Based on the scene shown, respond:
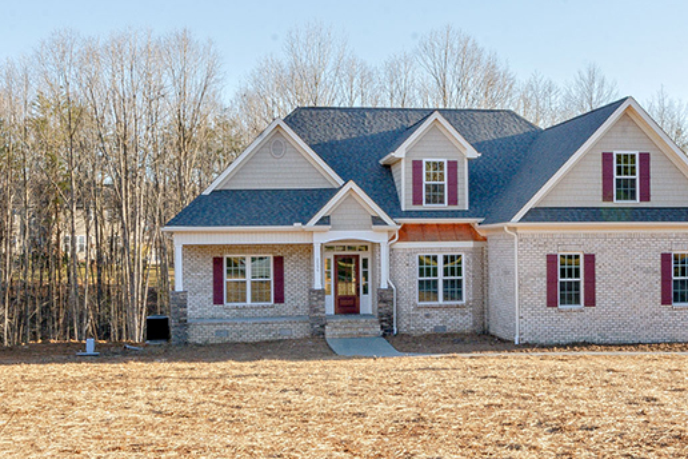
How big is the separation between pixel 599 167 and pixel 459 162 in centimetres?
415

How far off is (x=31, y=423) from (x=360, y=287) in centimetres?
1374

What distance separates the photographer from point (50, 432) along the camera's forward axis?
27.9 feet

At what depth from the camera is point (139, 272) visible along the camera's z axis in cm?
3129

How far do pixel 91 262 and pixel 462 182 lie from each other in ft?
59.9

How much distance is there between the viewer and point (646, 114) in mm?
18708

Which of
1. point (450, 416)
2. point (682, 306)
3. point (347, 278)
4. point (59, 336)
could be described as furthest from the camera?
point (59, 336)

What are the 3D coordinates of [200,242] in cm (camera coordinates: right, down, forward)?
(-370, 34, 2077)

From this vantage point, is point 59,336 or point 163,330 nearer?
point 163,330

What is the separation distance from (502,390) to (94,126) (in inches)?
1035

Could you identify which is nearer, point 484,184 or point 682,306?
point 682,306

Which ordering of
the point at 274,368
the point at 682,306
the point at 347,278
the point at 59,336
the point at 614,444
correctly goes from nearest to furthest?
the point at 614,444
the point at 274,368
the point at 682,306
the point at 347,278
the point at 59,336

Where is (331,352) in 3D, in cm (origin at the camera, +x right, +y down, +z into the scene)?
(-24, 278, 1724)

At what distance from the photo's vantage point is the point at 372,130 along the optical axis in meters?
24.5

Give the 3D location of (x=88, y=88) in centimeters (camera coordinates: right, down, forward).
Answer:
(-1017, -569, 3265)

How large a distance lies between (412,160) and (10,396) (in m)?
12.8

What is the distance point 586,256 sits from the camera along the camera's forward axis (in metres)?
18.7

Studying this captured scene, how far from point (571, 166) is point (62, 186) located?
73.4 ft

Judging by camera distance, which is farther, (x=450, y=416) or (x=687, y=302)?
(x=687, y=302)

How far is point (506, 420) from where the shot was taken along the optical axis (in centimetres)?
847

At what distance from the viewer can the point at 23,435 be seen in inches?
331

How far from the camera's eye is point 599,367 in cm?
1318

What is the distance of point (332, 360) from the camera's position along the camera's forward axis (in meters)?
15.5
